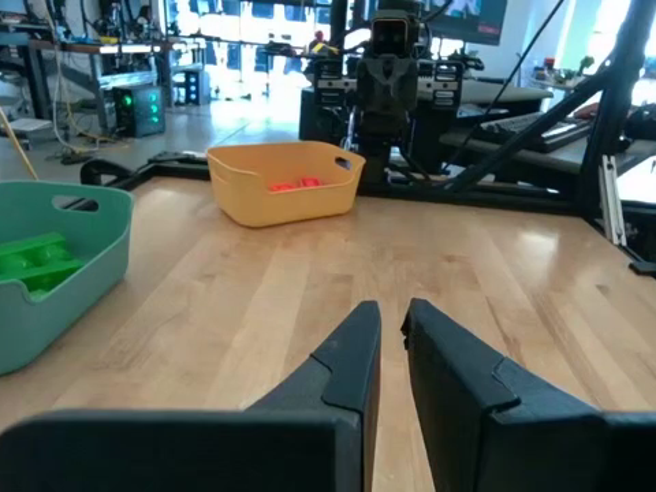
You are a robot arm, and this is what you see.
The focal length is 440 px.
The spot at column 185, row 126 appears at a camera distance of 182 inches.
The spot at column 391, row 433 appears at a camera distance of 11 inches.
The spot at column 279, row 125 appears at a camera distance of 187 inches.
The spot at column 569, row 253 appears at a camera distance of 23 inches.
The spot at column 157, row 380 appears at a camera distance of 13 inches.
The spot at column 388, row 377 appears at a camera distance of 13 inches.
